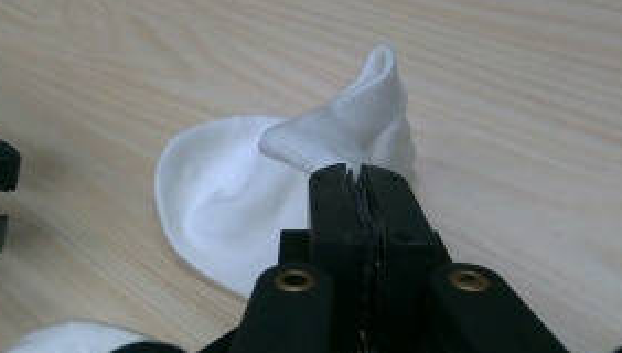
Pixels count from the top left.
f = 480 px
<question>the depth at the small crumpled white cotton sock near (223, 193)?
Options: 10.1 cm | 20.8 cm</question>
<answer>20.8 cm</answer>
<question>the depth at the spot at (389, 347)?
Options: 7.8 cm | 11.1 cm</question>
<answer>7.8 cm</answer>
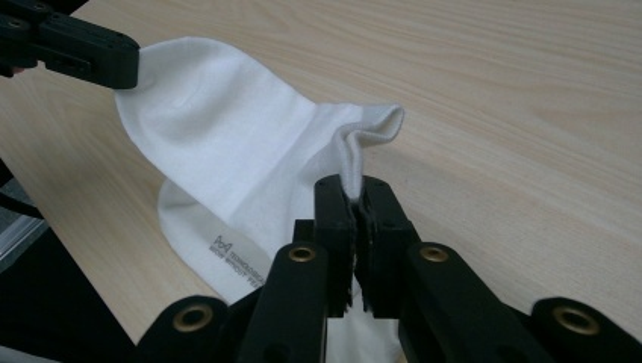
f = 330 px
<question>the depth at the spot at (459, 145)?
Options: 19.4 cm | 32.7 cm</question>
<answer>19.4 cm</answer>
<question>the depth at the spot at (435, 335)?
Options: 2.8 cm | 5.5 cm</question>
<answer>5.5 cm</answer>
